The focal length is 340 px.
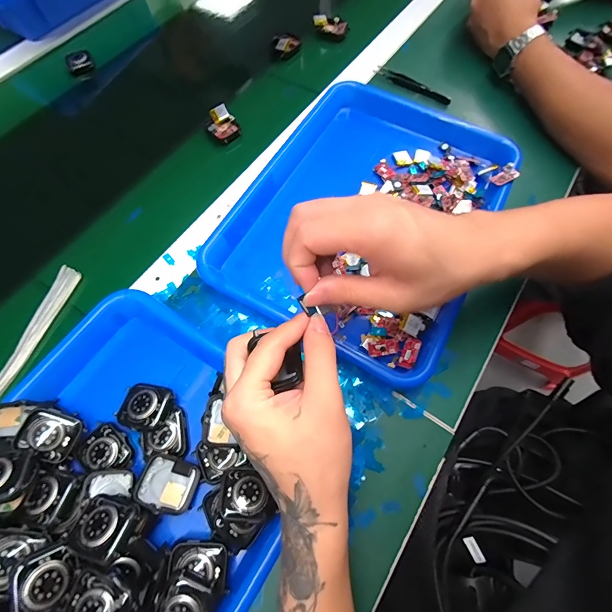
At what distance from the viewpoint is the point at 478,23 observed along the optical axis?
18.76 inches

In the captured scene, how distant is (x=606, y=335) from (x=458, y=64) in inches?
16.94

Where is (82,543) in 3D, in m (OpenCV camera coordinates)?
(-0.150, 0.160, 0.226)

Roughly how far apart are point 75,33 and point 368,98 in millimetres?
497

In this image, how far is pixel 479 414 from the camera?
1.649 ft

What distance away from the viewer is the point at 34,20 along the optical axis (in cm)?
49.3

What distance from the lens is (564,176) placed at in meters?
0.415

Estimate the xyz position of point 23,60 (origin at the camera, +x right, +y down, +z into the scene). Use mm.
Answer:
(-429, -372, 509)

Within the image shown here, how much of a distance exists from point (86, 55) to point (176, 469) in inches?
22.97

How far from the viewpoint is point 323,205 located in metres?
0.209

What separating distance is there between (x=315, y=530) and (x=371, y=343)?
16.9 cm

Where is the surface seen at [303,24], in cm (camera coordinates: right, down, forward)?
(-0.4, -42.3, 50.5)

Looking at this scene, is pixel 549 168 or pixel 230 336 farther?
pixel 549 168

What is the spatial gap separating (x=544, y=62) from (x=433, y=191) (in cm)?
23.3

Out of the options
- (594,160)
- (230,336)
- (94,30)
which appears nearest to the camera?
(230,336)

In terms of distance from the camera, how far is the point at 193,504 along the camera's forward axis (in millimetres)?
271

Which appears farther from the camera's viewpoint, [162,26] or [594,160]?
[162,26]

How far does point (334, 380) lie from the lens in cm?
20.7

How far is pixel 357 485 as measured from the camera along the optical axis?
0.282 metres

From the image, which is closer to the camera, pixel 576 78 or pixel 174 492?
pixel 174 492

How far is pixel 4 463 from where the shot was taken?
0.246 meters

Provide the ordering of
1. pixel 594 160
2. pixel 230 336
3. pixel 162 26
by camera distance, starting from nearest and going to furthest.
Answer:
pixel 230 336, pixel 594 160, pixel 162 26

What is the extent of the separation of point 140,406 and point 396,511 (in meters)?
0.231
